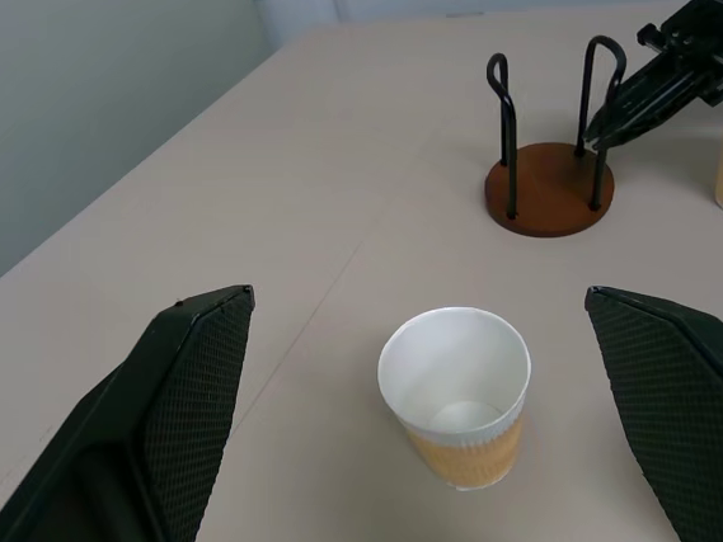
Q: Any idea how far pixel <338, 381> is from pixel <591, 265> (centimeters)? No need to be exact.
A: 20 cm.
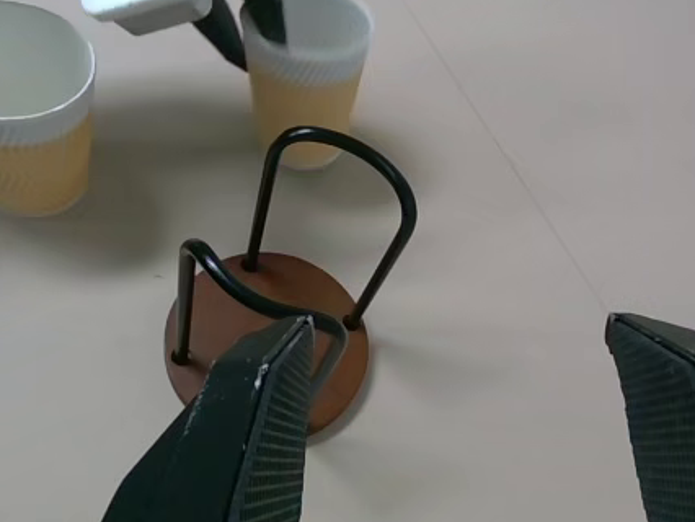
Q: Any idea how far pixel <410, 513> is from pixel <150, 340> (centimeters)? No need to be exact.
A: 15 cm.
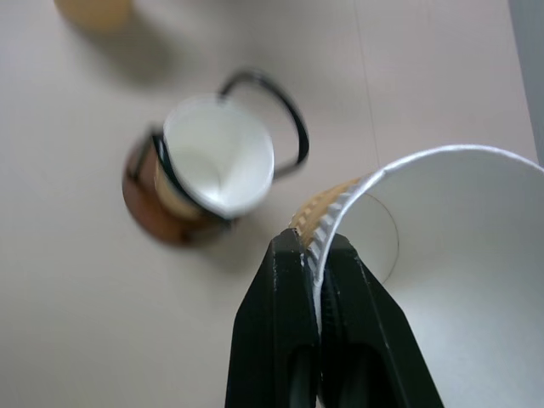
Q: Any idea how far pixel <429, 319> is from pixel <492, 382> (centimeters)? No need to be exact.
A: 3 cm.
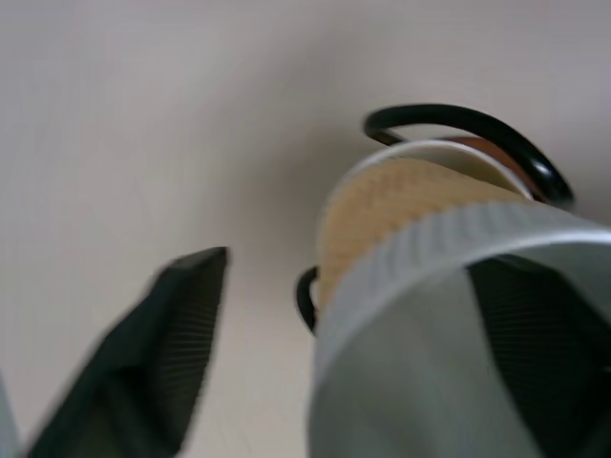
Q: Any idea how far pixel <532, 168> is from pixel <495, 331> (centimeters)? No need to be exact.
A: 6 cm.
